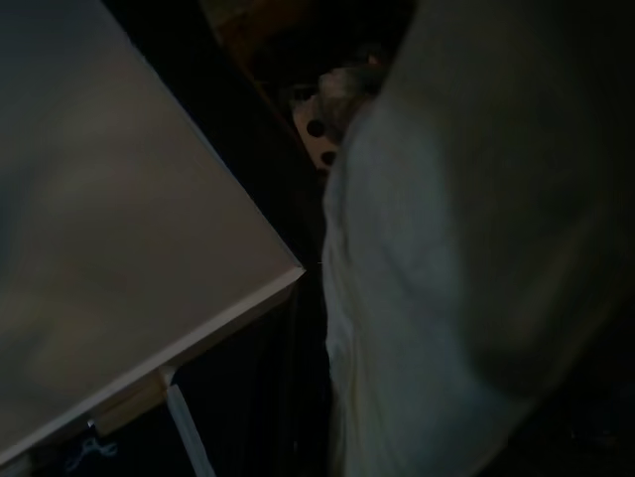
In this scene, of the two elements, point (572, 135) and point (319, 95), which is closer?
point (572, 135)

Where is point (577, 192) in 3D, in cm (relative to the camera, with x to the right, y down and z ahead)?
(5.0, -0.8, 7.8)

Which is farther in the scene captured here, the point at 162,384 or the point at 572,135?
the point at 162,384

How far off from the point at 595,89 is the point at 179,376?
80.6 cm

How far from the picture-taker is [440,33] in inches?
3.45

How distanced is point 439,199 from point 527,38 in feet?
0.130

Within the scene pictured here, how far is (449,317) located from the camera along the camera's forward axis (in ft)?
0.231

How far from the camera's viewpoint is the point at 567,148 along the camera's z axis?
0.259 feet

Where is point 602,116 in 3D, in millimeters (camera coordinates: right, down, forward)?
(55, -23, 78)

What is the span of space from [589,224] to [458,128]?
0.102ft

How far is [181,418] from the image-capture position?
2.425ft

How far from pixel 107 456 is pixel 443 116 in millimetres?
900

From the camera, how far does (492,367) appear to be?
6.8cm

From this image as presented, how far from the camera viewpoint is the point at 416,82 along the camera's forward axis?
85 millimetres

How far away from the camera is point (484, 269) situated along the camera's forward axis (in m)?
0.073

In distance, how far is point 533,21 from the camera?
0.082m

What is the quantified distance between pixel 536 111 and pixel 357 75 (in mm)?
688

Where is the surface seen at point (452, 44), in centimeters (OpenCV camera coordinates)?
(2.8, -4.1, 8.6)

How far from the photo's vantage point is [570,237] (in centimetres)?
7.7
